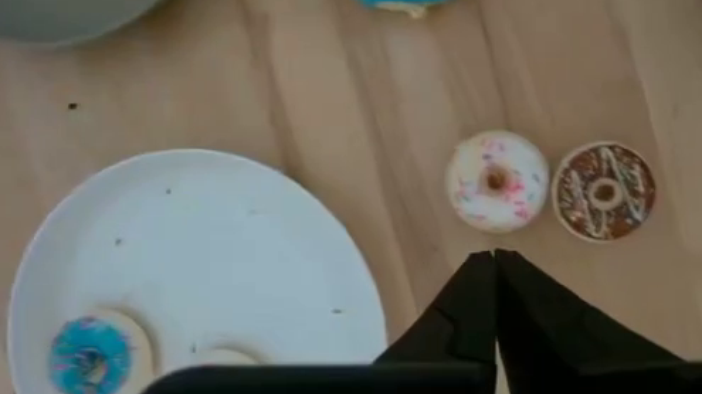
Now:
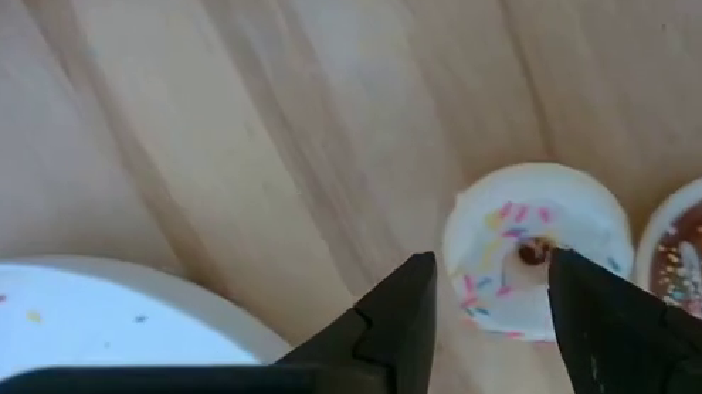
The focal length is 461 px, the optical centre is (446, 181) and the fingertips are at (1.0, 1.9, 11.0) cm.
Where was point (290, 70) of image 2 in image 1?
[378, 74]
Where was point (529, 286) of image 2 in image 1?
[491, 195]
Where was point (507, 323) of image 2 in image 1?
[478, 210]
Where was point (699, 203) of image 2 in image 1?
[581, 153]
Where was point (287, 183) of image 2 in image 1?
[362, 135]
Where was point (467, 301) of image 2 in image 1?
[459, 191]
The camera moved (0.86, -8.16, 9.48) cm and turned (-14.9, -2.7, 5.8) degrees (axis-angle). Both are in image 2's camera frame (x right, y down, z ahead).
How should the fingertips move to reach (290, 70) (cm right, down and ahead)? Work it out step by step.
Match in image 1: (378, 74)
Lens distortion: small
With the camera's turn undone = (378, 74) rotated by (14.9, 2.7, -5.8) degrees = (377, -55)
Parallax in y = -55 - 70 = -125 px
Pixels from centre = -55 - 181 = -236 px
Depth = (focal length * move down - pixels from centre * move ahead) / parallax = (461 * (-8.16) - (-236) * 9.48) / (-125) = (-3761.76 - (-2237.28)) / (-125) = -1524.48 / (-125) = 12.2 cm
Right of the camera = (x - centre x) * depth / focal length = (290 - 446) * 12.2 / 461 = -4.1 cm
Down from the camera = (y - centre y) * depth / focal length = (70 - 181) * 12.2 / 461 = -2.9 cm
From the fingertips = (right, down, depth) - fingertips = (-4.1, -2.9, 12.2) - (1.0, 1.9, 11.0) = (-5.1, -4.8, 1.2) cm
Between the fingers? no
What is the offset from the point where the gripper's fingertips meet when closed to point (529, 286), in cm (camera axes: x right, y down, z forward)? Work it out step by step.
Match in image 1: (491, 195)
Lens distortion: small
With the camera's turn undone = (491, 195) rotated by (14.9, 2.7, -5.8) degrees = (510, 67)
Parallax in y = 67 - 286 = -219 px
Pixels from centre = 67 - 181 = -114 px
Depth = (focal length * move down - pixels from centre * move ahead) / parallax = (461 * (-8.16) - (-114) * 9.48) / (-219) = (-3761.76 - (-1080.72)) / (-219) = -2681.04 / (-219) = 12.2 cm
Right of the camera = (x - centre x) * depth / focal length = (529 - 446) * 12.2 / 461 = 2.2 cm
Down from the camera = (y - centre y) * depth / focal length = (286 - 181) * 12.2 / 461 = 2.8 cm
From the fingertips = (right, down, depth) - fingertips = (2.2, 2.8, 12.2) - (1.0, 1.9, 11.0) = (1.2, 0.9, 1.2) cm
Between the fingers? maybe
